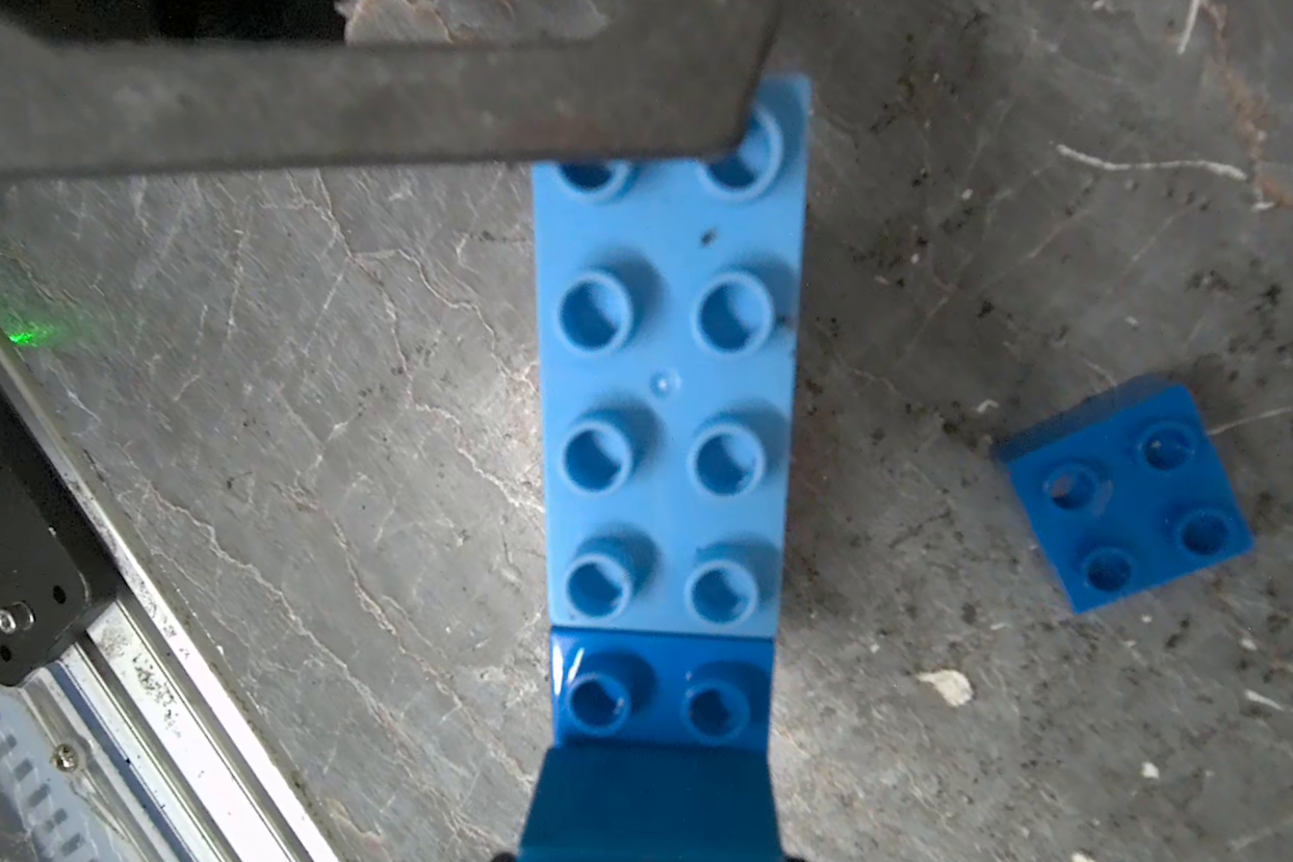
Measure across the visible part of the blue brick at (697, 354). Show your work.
Real span ≈ 3.0 cm
Edge pixels: (541, 347), (794, 359)
Span in the image = √((794 - 541)² + (359 - 347)²) = 253 px
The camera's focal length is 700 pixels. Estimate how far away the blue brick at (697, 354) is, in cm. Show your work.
Depth = focal length · real span / span in the image = 700 · 3.0 / 253 = 8.3 cm
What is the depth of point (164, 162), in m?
0.065
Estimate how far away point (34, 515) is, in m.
0.228
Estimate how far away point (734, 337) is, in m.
0.083
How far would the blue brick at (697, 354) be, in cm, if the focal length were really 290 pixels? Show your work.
Depth = focal length · real span / span in the image = 290 · 3.0 / 253 = 3.4 cm
